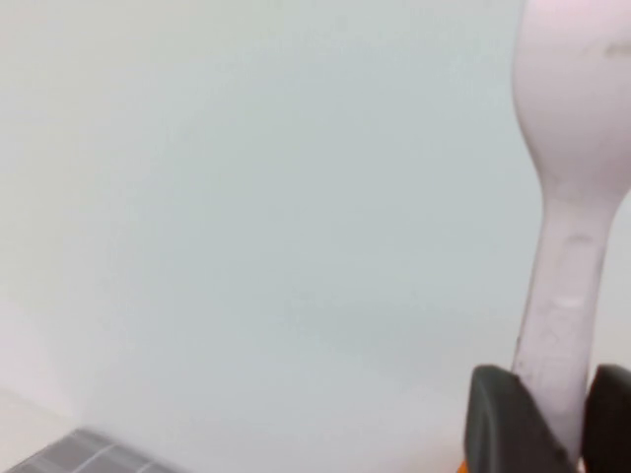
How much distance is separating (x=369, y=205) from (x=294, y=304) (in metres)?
0.091

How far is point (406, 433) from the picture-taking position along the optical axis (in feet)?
1.239

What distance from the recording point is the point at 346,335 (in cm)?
38.3

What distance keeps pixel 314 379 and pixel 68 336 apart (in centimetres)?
25.6

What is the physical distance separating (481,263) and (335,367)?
0.124 metres

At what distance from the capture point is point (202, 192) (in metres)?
0.416

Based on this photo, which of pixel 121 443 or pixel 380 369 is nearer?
pixel 380 369

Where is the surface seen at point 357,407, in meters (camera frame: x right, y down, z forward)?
(0.029, 0.104, 0.393)

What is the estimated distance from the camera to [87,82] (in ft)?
1.454

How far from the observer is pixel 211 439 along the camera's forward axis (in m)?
0.474

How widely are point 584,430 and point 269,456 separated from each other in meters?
0.360

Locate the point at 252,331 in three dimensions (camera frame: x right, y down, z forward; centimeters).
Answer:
(-4.3, 5.8, 42.4)

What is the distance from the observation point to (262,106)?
1.226 ft

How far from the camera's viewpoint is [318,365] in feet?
1.315

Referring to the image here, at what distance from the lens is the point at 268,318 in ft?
1.358

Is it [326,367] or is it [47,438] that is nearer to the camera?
[326,367]

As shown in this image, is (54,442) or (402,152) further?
(54,442)

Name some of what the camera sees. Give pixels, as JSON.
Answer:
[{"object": "pink spoon", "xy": [572, 197]}]
